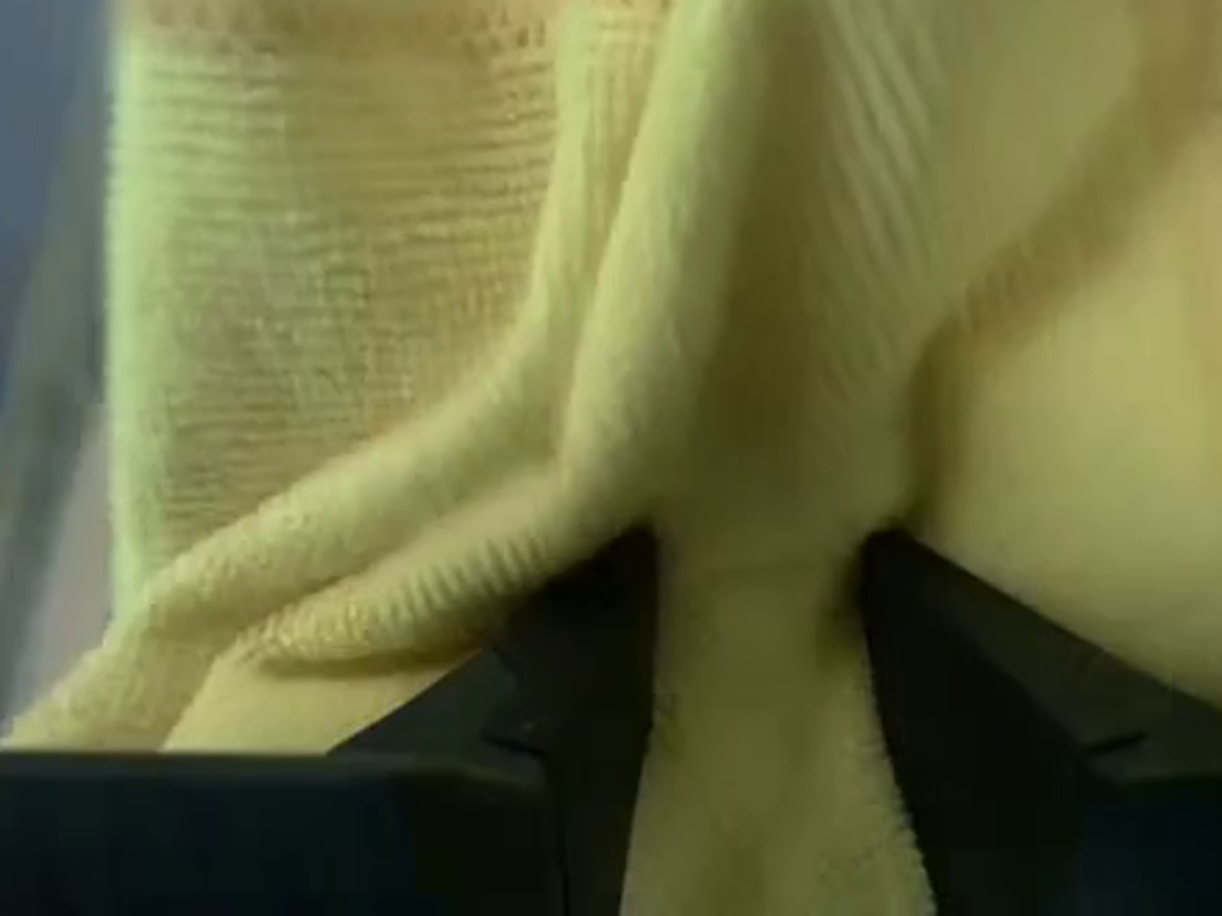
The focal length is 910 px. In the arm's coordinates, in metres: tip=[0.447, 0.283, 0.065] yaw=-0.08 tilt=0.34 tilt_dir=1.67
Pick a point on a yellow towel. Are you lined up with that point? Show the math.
Yellow towel: at (750, 694)
Going straight down, the gripper lands at: (771, 580)
Error right in the picture ~ -0.002 m
Error up in the picture ~ -0.010 m
Picture right, in the arm's axes = (cos(yaw), sin(yaw)) = (cos(-0.08), sin(-0.08)) = (0.997, -0.080)
Picture up, in the arm's axes = (-sin(yaw), cos(yaw)) = (0.080, 0.997)
Move = error right * picture right + error up * picture up = -0.002 * (0.997, -0.080) + (-0.010) * (0.080, 0.997) = (-0.003, -0.010) m
Target = tip + move = (0.447, 0.283) + (-0.003, -0.010) = (0.444, 0.273) m
Distance to move = sqrt((-0.003)**2 + (-0.010)**2) = 0.010 m
Lined up (within 0.02 m)? 0.010 < 0.02, so yes
